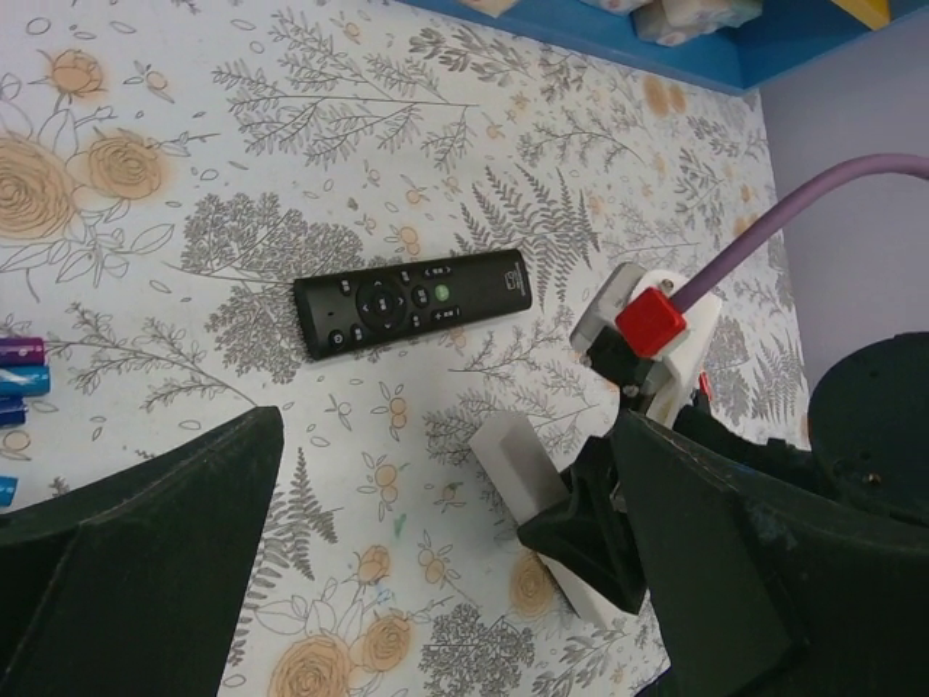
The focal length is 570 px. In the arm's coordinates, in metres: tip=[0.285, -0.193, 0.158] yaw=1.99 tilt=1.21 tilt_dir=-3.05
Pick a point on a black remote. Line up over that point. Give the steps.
Black remote: pixel (350, 311)
Going straight down, the gripper lands at: (248, 444)
Gap right in the picture: about 0.038 m
Gap up in the picture: about 0.064 m
Picture right, in the arm's axes = (cos(yaw), sin(yaw)) = (cos(1.99), sin(1.99)) = (-0.407, 0.913)
Picture up, in the arm's axes = (-sin(yaw), cos(yaw)) = (-0.913, -0.407)
Move = gap right * picture right + gap up * picture up = 0.038 * (-0.407, 0.913) + 0.064 * (-0.913, -0.407) = (-0.074, 0.009) m
New position = tip + move = (0.285, -0.193) + (-0.074, 0.009) = (0.211, -0.184) m
Distance to move = sqrt((-0.074)^2 + 0.009^2) = 0.075 m
Lined up before moving (within 0.02 m)? 0.075 >= 0.02, so no
